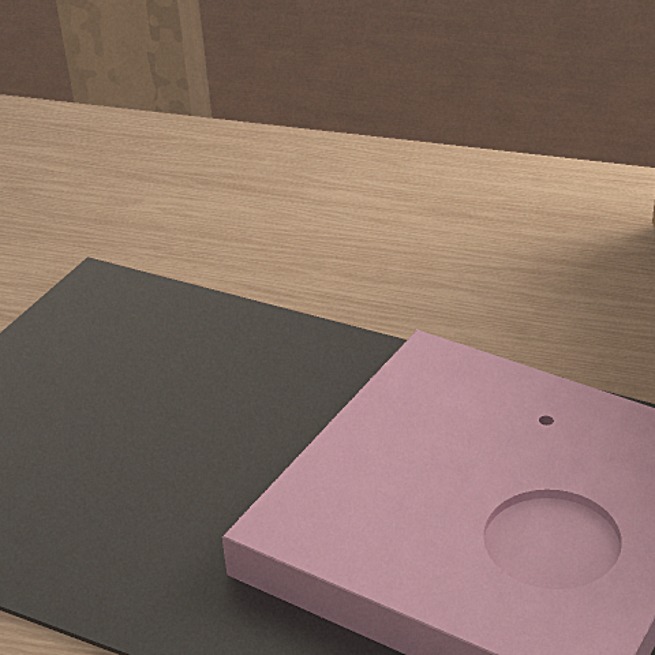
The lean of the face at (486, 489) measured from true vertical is 90°.
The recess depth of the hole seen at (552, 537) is 0.5 cm.
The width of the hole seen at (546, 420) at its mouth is 0.6 cm.
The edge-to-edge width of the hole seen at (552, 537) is 5.2 cm.
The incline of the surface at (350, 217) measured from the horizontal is 0°.
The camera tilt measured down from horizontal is 36°.
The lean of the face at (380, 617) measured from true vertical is 0°.
